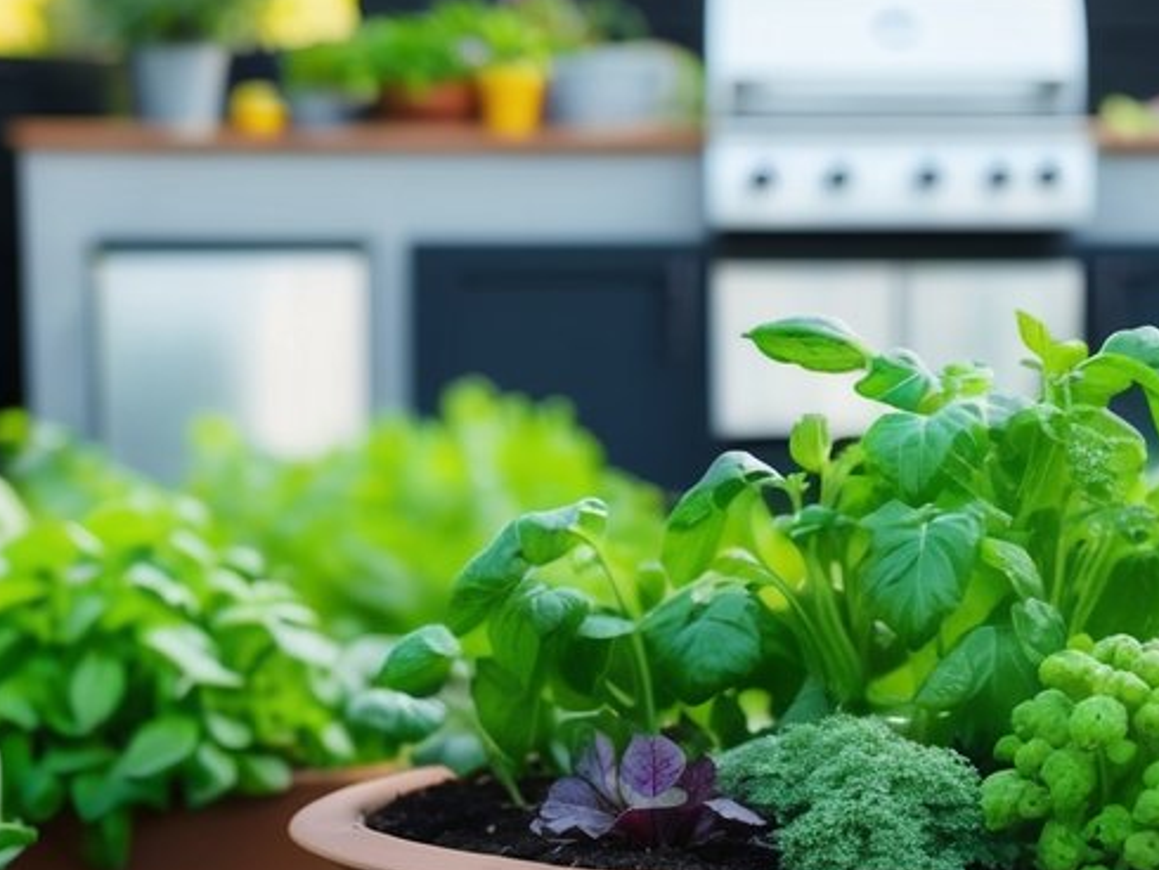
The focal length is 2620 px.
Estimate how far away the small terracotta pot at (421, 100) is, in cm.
571.9
